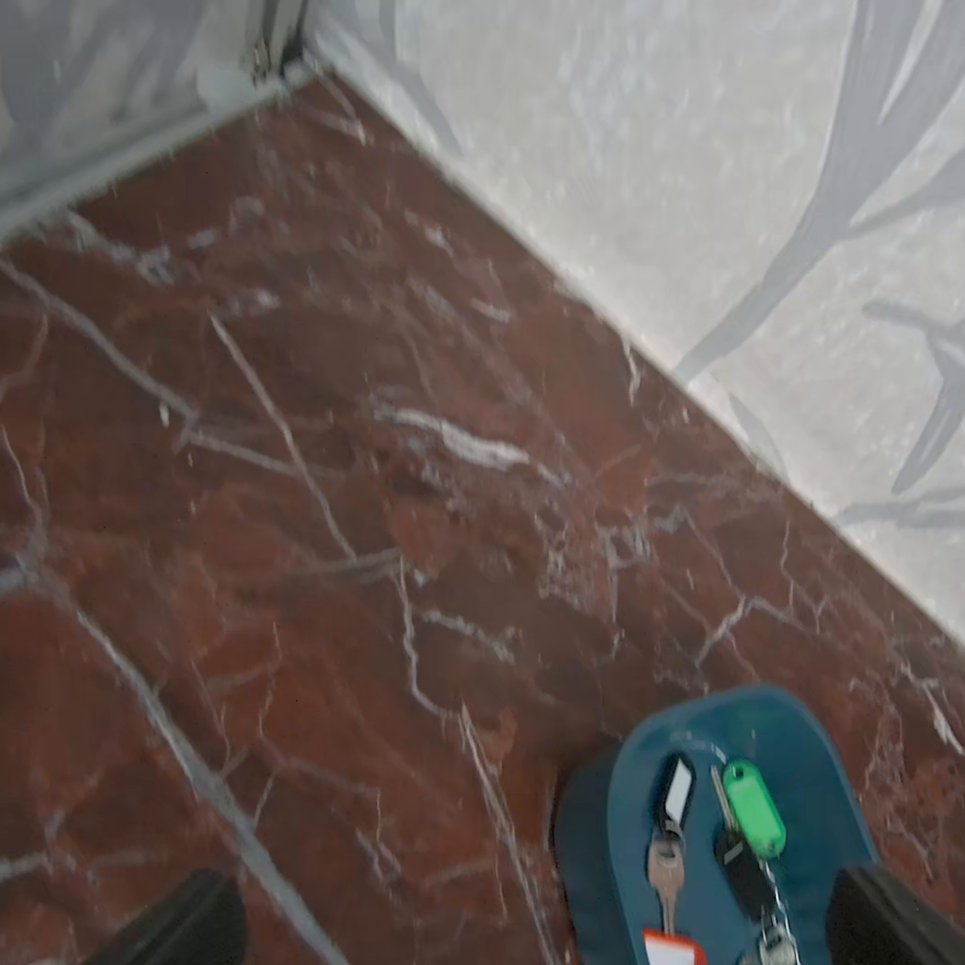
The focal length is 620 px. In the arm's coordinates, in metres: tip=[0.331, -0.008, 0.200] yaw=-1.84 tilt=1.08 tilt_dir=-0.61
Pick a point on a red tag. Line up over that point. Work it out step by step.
Red tag: pixel (675, 955)
Going straight down, the gripper lands at: (276, 914)
Offset right in the image ~ 0.193 m
Offset up in the image ~ -0.017 m
Image right, in the arm's axes = (cos(yaw), sin(yaw)) = (cos(-1.84), sin(-1.84)) = (-0.266, -0.964)
Image up, in the arm's axes = (-sin(yaw), cos(yaw)) = (0.964, -0.266)
Move = offset right * image right + offset up * image up = 0.193 * (-0.266, -0.964) + (-0.017) * (0.964, -0.266) = (-0.068, -0.182) m
Target = tip + move = (0.331, -0.008) + (-0.068, -0.182) = (0.263, -0.190) m
Distance to move = sqrt((-0.068)**2 + (-0.182)**2) = 0.194 m
Already lined up (within 0.02 m)? 0.194 >= 0.02, so no
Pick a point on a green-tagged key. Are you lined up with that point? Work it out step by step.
Green-tagged key: pixel (749, 798)
Going straight down, the gripper lands at: (276, 914)
Offset right in the image ~ 0.253 m
Offset up in the image ~ 0.056 m
Image right, in the arm's axes = (cos(yaw), sin(yaw)) = (cos(-1.84), sin(-1.84)) = (-0.266, -0.964)
Image up, in the arm's axes = (-sin(yaw), cos(yaw)) = (0.964, -0.266)
Move = offset right * image right + offset up * image up = 0.253 * (-0.266, -0.964) + 0.056 * (0.964, -0.266) = (-0.013, -0.259) m
Target = tip + move = (0.331, -0.008) + (-0.013, -0.259) = (0.318, -0.267) m
Distance to move = sqrt((-0.013)**2 + (-0.259)**2) = 0.259 m
Lined up (within 0.02 m)? 0.259 >= 0.02, so no
